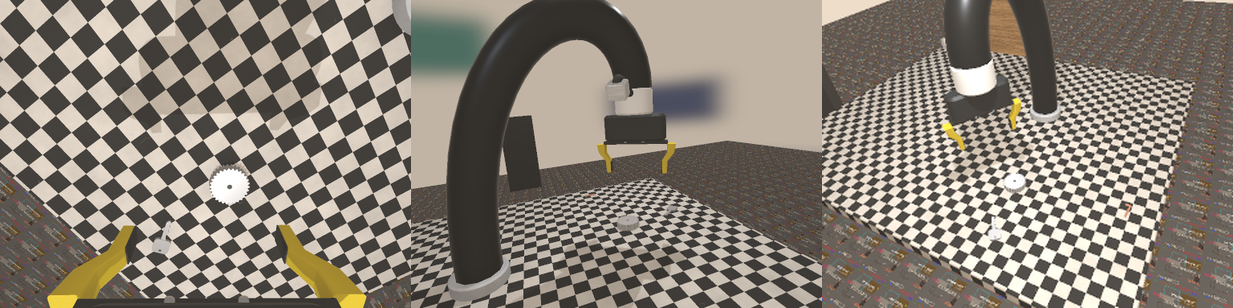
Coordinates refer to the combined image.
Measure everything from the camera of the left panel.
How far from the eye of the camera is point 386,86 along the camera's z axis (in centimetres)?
27.0

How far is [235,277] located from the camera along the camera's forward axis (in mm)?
364

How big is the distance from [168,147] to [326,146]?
0.635 ft

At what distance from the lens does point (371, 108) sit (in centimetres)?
27.8

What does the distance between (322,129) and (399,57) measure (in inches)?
4.22

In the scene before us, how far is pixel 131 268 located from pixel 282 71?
1.109ft

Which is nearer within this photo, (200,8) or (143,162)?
(200,8)

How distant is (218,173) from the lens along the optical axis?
0.286 metres

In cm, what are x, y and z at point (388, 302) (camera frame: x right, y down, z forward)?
(118.3, 96.3, 153.7)

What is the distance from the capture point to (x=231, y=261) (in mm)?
352

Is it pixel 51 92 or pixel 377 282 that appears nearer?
pixel 51 92

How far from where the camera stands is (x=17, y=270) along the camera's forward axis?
1352 millimetres

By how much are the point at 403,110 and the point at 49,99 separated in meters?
0.408

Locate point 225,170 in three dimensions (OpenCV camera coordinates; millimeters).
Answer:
(24, 20, 285)

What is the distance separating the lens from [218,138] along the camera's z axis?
28.5 cm

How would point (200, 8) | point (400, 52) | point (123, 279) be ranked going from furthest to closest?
point (123, 279)
point (400, 52)
point (200, 8)

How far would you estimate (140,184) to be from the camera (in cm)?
30.3

